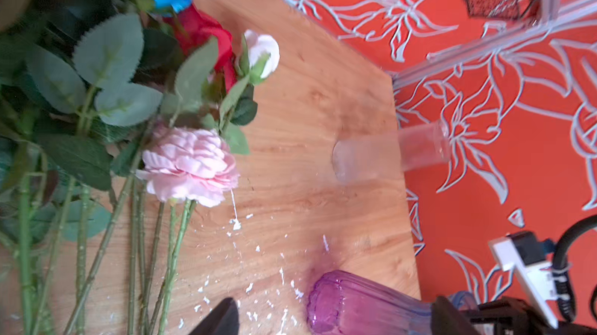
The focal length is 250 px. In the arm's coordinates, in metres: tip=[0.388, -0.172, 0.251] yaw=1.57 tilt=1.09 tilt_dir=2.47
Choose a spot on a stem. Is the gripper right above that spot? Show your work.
Stem: pixel (62, 210)
Where the gripper would land: (137, 275)
Gap right in the image ≈ -0.062 m
Gap up in the image ≈ 0.049 m
Image right, in the arm's axes = (cos(yaw), sin(yaw)) = (cos(1.57), sin(1.57)) = (0.001, 1.000)
Image up, in the arm's axes = (-sin(yaw), cos(yaw)) = (-1.000, 0.001)
Move = gap right * image right + gap up * image up = -0.062 * (0.001, 1.000) + 0.049 * (-1.000, 0.001) = (-0.049, -0.062) m
Goal = tip + move = (0.388, -0.172) + (-0.049, -0.062) = (0.339, -0.234) m
Length of the move = sqrt((-0.049)^2 + (-0.062)^2) = 0.079 m
Lined up (within 0.02 m)? 0.079 >= 0.02, so no
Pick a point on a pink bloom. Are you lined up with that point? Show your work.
Pink bloom: pixel (190, 165)
Where the gripper would land: (137, 275)
Gap right in the image ≈ -0.006 m (measured parallel to the ground, though from here the point appears right of the landing spot)
Gap up in the image ≈ 0.080 m
Image right, in the arm's axes = (cos(yaw), sin(yaw)) = (cos(1.57), sin(1.57)) = (0.001, 1.000)
Image up, in the arm's axes = (-sin(yaw), cos(yaw)) = (-1.000, 0.001)
Move = gap right * image right + gap up * image up = -0.006 * (0.001, 1.000) + 0.080 * (-1.000, 0.001) = (-0.080, -0.006) m
Goal = tip + move = (0.388, -0.172) + (-0.080, -0.006) = (0.308, -0.178) m
Length of the move = sqrt((-0.080)^2 + (-0.006)^2) = 0.080 m
Lined up (within 0.02 m)? 0.080 >= 0.02, so no
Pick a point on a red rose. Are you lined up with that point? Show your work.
Red rose: pixel (200, 26)
Where the gripper would land: (137, 275)
Gap right in the image ≈ -0.017 m (measured parallel to the ground, though from here the point appears right of the landing spot)
Gap up in the image ≈ 0.195 m
Image right, in the arm's axes = (cos(yaw), sin(yaw)) = (cos(1.57), sin(1.57)) = (0.001, 1.000)
Image up, in the arm's axes = (-sin(yaw), cos(yaw)) = (-1.000, 0.001)
Move = gap right * image right + gap up * image up = -0.017 * (0.001, 1.000) + 0.195 * (-1.000, 0.001) = (-0.195, -0.017) m
Goal = tip + move = (0.388, -0.172) + (-0.195, -0.017) = (0.193, -0.189) m
Length of the move = sqrt((-0.195)^2 + (-0.017)^2) = 0.196 m
Lined up (within 0.02 m)? 0.196 >= 0.02, so no
